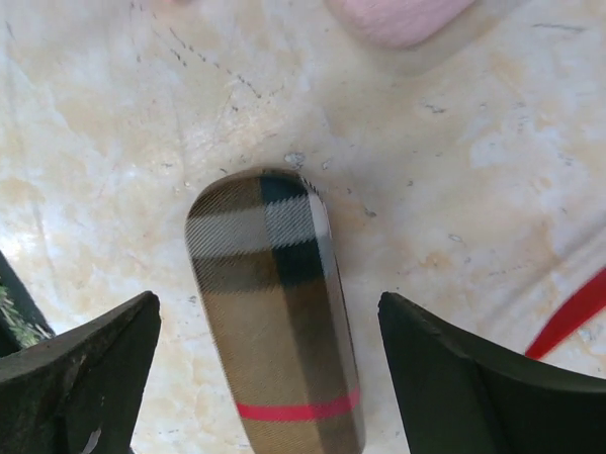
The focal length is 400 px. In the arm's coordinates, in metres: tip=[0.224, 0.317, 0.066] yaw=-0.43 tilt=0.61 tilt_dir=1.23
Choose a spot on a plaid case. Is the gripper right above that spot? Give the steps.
Plaid case: pixel (258, 242)
Where the gripper would land: (275, 285)
Gap right in the picture ≈ -0.007 m
Gap up in the picture ≈ 0.018 m
Picture right, in the arm's axes = (cos(yaw), sin(yaw)) = (cos(-0.43), sin(-0.43)) = (0.909, -0.417)
Picture up, in the arm's axes = (-sin(yaw), cos(yaw)) = (0.417, 0.909)
Move = gap right × picture right + gap up × picture up = -0.007 × (0.909, -0.417) + 0.018 × (0.417, 0.909) = (0.001, 0.019) m
Target = tip + move = (0.224, 0.317) + (0.001, 0.019) = (0.225, 0.336) m
Distance to move = √(0.001² + 0.019²) = 0.019 m
Lined up (within 0.02 m)? 0.019 < 0.02, so yes
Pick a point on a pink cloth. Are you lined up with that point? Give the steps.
Pink cloth: pixel (388, 22)
Where the gripper would land: (275, 285)
Gap right in the picture ≈ 0.040 m
Gap up in the picture ≈ 0.099 m
Picture right, in the arm's axes = (cos(yaw), sin(yaw)) = (cos(-0.43), sin(-0.43)) = (0.909, -0.417)
Picture up, in the arm's axes = (-sin(yaw), cos(yaw)) = (0.417, 0.909)
Move = gap right × picture right + gap up × picture up = 0.040 × (0.909, -0.417) + 0.099 × (0.417, 0.909) = (0.078, 0.073) m
Target = tip + move = (0.224, 0.317) + (0.078, 0.073) = (0.302, 0.390) m
Distance to move = √(0.078² + 0.073²) = 0.107 m
Lined up (within 0.02 m)? 0.107 ≥ 0.02, so no
